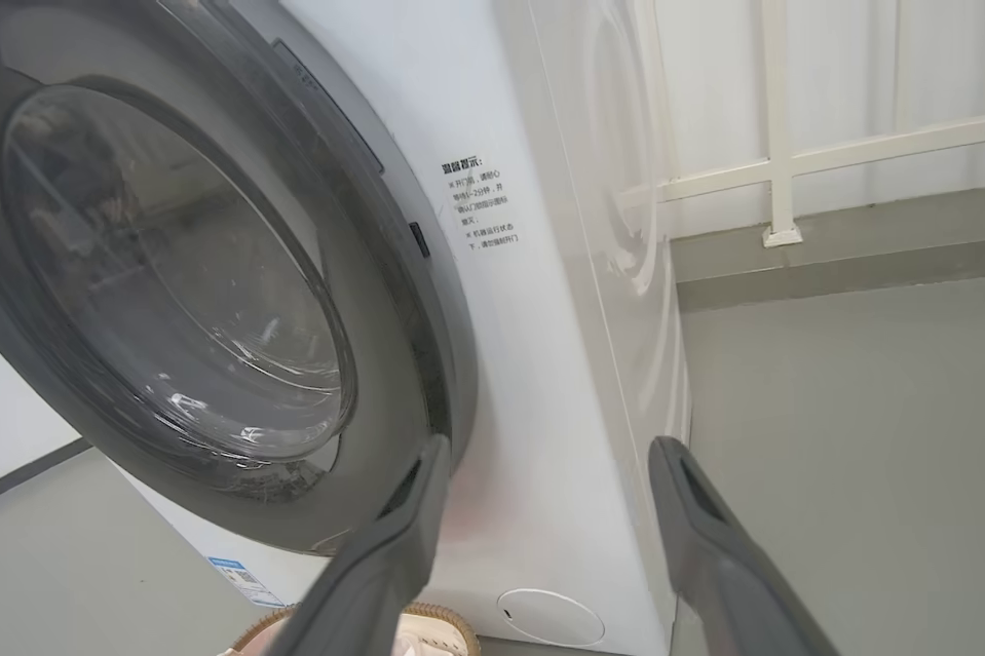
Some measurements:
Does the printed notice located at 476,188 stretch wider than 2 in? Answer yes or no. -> no
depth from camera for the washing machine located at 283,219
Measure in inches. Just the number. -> 10.6
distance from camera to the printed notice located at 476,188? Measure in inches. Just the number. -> 10.6
